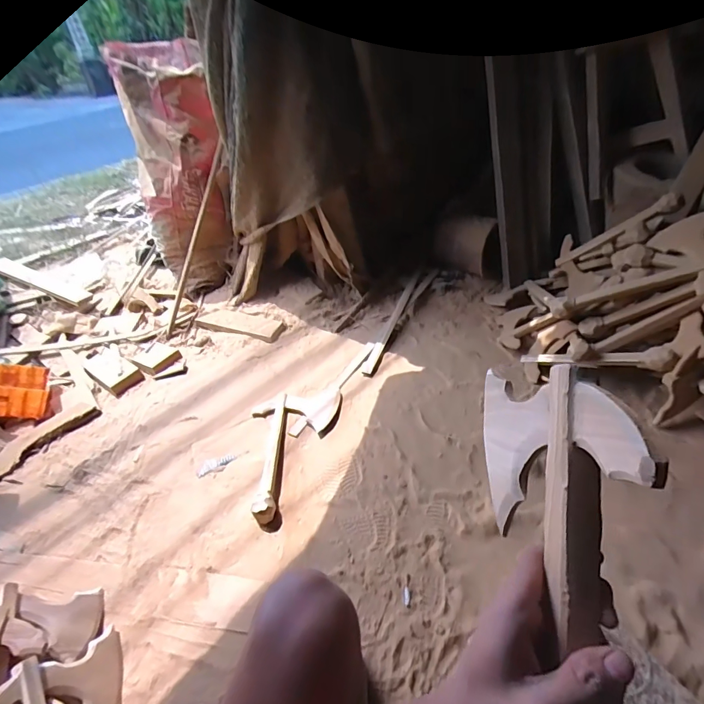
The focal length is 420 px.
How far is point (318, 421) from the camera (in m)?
1.048
